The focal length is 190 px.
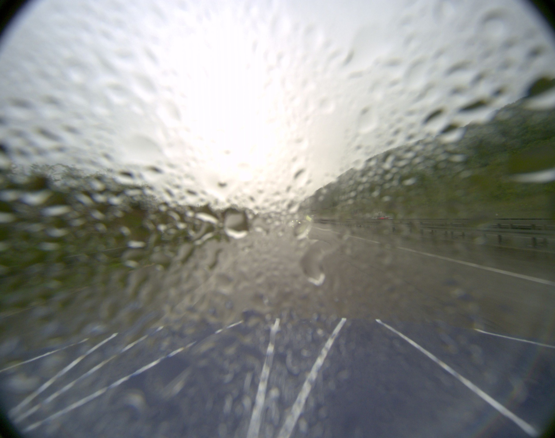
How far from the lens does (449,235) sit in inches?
556

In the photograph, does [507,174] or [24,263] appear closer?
[24,263]

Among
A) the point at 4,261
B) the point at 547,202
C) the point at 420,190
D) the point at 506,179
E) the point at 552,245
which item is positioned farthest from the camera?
the point at 420,190

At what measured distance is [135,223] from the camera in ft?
48.0

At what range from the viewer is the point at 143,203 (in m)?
18.9

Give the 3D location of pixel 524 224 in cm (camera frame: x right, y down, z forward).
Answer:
(1077, 16, 854)

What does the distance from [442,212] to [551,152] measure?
80.9ft

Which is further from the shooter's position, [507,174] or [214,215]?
[507,174]

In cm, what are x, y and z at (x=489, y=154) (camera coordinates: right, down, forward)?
(6427, -2013, 5930)

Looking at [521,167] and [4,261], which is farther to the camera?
[521,167]

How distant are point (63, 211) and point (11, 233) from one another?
402 centimetres

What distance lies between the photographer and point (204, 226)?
25204 millimetres

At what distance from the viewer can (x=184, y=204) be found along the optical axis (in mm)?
31922

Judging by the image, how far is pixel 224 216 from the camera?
38.9 meters

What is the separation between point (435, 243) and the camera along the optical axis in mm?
13647

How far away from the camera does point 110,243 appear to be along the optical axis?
10.5 m

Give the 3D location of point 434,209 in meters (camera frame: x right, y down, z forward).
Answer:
(34.98, -2.67, 43.61)

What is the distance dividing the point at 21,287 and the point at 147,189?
59.7ft

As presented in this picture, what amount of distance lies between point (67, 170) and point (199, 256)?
1216cm

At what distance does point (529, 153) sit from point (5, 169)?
265 ft

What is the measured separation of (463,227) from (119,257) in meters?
18.8

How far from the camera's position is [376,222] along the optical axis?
2533cm

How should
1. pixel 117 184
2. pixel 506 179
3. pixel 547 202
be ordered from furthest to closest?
pixel 506 179
pixel 547 202
pixel 117 184
